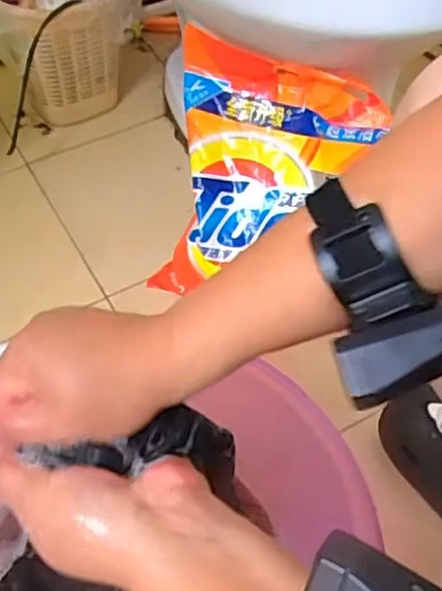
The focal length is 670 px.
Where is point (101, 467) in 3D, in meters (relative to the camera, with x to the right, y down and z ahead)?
(-0.059, 0.084, 0.328)

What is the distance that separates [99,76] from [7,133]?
0.18 metres

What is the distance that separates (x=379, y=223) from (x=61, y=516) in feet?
0.65

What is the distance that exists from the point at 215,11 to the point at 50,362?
0.47 metres

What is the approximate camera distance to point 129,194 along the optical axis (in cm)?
103.5

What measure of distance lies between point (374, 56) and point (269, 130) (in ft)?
0.47

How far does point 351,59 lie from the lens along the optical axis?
0.67m

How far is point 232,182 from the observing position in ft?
2.50

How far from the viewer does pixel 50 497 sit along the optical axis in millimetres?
308

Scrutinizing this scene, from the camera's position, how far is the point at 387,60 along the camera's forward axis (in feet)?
2.17

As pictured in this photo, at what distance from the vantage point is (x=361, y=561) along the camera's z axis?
0.23 m

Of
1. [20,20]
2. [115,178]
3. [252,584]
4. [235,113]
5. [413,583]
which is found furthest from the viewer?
[115,178]

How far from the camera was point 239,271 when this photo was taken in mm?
339

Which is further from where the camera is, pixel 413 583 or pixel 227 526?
pixel 227 526

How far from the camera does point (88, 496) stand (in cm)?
30.3

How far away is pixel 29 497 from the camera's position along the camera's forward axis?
31.6cm

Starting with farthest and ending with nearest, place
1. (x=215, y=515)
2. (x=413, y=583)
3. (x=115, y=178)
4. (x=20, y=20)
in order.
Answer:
1. (x=115, y=178)
2. (x=20, y=20)
3. (x=215, y=515)
4. (x=413, y=583)

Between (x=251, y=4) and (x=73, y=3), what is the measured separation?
42.9 centimetres

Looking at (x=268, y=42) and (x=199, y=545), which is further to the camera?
(x=268, y=42)

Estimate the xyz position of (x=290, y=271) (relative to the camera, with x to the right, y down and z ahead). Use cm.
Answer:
(3.3, -1.1, 32.2)

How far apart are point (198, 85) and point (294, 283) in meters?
0.51

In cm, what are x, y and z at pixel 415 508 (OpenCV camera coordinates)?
(19.5, 21.3, 68.0)
